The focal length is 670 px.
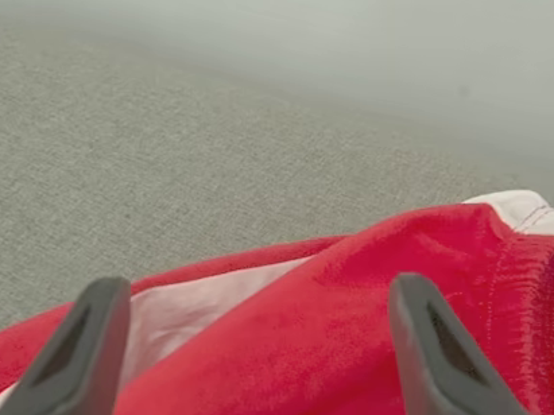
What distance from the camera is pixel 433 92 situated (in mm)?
375

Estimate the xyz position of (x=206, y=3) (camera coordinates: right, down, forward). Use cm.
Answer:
(-4.1, -12.1, 39.6)

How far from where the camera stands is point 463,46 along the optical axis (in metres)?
0.348

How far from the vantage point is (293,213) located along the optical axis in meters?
0.260

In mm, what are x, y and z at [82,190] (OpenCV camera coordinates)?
(-77, -7, 266)

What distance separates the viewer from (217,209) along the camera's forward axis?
0.853 ft

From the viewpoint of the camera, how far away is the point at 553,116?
35.4 cm

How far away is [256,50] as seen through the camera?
1.331 ft

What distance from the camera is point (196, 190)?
266 millimetres

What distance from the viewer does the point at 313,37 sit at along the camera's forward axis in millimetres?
382

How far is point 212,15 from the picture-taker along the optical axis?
400 millimetres
